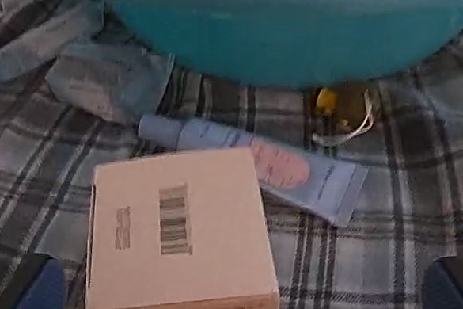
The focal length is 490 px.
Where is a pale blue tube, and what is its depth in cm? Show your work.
Position in the image: (318, 185)
Opposite edges: (142, 118), (358, 199)
Apparent size = √((358 − 142)² + (199 − 118)²) = 231 px
Physical size ≈ 11.7 cm
Distance from the camera = focal length × physical size ÷ apparent size = 490 × 11.7 ÷ 231 = 24.8 cm
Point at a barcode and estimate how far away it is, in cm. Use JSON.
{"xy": [172, 203], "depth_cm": 16.3}
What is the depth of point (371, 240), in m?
0.212
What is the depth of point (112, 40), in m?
0.315
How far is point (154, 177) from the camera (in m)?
0.171
